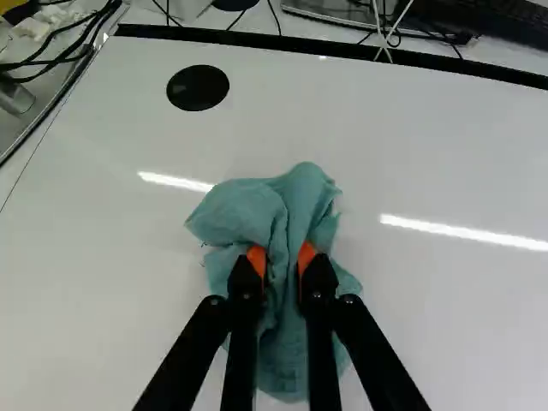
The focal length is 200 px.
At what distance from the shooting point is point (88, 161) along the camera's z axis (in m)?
0.243

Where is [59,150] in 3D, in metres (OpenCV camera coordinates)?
(-0.275, -0.077, 0.247)

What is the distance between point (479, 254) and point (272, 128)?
27.6 cm

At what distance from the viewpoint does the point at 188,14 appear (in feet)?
1.038

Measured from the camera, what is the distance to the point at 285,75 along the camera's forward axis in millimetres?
295

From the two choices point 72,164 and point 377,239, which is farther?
point 72,164

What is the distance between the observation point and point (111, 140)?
0.833ft

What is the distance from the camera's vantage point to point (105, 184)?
0.768ft

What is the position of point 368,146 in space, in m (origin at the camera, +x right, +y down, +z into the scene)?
(0.111, -0.083, 0.257)

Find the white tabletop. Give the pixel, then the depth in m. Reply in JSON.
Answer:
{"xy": [112, 300], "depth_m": 0.194}

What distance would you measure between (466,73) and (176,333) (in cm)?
52.3

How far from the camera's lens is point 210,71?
11.65 inches

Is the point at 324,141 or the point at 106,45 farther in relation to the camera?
the point at 106,45

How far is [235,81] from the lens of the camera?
29.1 centimetres

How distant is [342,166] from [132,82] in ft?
1.034

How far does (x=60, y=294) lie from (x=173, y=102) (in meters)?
0.255

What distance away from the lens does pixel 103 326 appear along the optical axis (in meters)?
0.186

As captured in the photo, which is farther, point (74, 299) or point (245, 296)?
point (74, 299)
